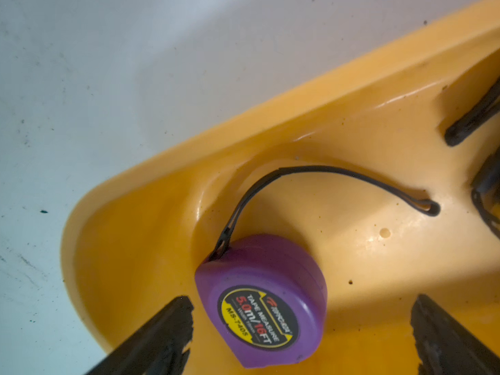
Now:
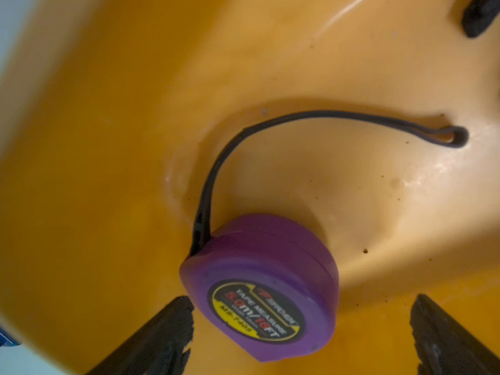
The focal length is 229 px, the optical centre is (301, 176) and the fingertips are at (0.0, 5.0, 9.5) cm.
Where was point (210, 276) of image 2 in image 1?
[228, 280]
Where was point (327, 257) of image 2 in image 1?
[322, 281]
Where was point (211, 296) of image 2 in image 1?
[223, 298]
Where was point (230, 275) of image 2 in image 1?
[246, 281]
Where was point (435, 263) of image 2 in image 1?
[403, 302]
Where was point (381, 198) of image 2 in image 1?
[371, 242]
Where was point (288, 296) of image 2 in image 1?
[291, 307]
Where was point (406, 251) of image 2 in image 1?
[383, 288]
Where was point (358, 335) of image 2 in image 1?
[330, 357]
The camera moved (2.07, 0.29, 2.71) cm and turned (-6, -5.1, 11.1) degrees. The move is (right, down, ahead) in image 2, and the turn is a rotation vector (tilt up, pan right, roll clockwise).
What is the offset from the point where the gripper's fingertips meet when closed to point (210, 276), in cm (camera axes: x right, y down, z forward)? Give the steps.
Match in image 1: (228, 280)
Lens distortion: small
Without the rotation = (228, 280) rotated by (6, 5.1, -11.1) degrees = (270, 260)
Shift in x = 270 − 210 = 60 px
Pixels from centre = 270 − 301 = -31 px
Depth = (focal length × move right − pixels from centre × move ahead) / shift = (229 × 2.07 − (-31) × 2.71) / 60 = (474.03 − (-84.01)) / 60 = 558.04 / 60 = 9.3 cm
Right of the camera ≈ -3.7 cm
Down from the camera ≈ 3.8 cm
Offset = (right, down, depth) − fingertips = (-3.7, 3.8, 9.3) − (0.0, 5.0, 9.5) = (-3.7, -1.2, -0.2) cm
Between the fingers? maybe
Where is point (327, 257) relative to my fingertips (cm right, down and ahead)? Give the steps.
Match in image 1: (322, 281)
Lens distortion: small
Without the rotation = (322, 281) rotated by (6, 5.1, -11.1) degrees = (359, 247)
Shift in x = 359 − 327 = 32 px
Pixels from centre = 359 − 301 = 58 px
Depth = (focal length × move right − pixels from centre × move ahead) / shift = (229 × 2.07 − 58 × 2.71) / 32 = (474.03 − 157.18) / 32 = 316.85 / 32 = 9.9 cm
Right of the camera ≈ 1.1 cm
Down from the camera ≈ 3.3 cm
Offset = (right, down, depth) − fingertips = (1.1, 3.3, 9.9) − (0.0, 5.0, 9.5) = (1.1, -1.7, 0.4) cm
Between the fingers? maybe
